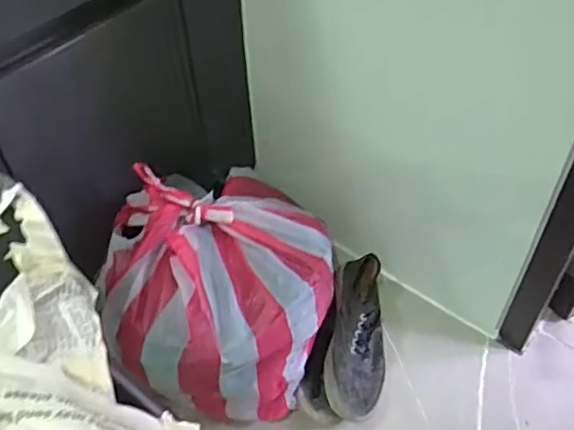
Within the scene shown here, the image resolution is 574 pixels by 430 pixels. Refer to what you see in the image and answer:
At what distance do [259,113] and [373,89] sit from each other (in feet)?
0.724

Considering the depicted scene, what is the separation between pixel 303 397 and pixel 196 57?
1.697 feet

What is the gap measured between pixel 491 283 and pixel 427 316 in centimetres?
12.0

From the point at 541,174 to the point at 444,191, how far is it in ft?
0.609

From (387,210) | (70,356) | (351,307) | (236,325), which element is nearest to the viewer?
(70,356)

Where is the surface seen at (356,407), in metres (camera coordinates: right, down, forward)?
(0.101, 0.279, 0.886)

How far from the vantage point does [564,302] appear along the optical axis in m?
0.983

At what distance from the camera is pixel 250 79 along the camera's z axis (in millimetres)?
1039

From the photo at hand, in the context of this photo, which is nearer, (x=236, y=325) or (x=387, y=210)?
(x=236, y=325)

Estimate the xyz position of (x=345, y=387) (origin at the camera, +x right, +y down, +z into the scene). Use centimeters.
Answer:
(8.4, 24.8, 87.8)

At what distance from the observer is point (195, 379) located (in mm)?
776

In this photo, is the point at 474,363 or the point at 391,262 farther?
the point at 391,262

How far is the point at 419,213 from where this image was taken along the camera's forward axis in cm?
99.3

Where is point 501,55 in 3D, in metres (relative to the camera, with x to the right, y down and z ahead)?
(0.264, -0.196, 0.761)

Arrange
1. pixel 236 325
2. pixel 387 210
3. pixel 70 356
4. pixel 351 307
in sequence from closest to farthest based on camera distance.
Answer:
pixel 70 356 < pixel 236 325 < pixel 351 307 < pixel 387 210

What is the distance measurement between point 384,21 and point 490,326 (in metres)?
0.504

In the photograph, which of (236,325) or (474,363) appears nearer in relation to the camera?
(236,325)

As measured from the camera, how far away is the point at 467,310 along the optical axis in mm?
1013

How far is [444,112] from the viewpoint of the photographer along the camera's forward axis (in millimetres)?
875

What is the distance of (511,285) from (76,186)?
0.629 meters

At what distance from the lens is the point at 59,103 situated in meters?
0.761

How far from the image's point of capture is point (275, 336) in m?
0.774

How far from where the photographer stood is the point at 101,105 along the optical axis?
0.813 meters
